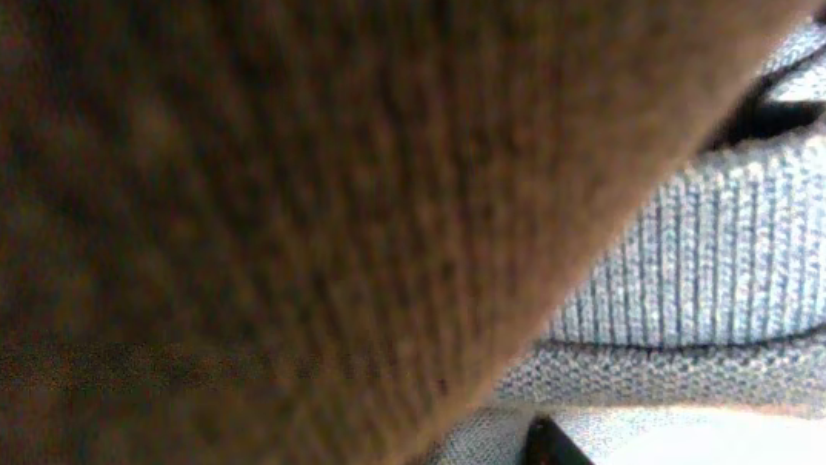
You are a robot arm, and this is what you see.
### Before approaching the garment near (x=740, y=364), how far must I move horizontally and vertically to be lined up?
0.038 meters right, 0.030 meters up

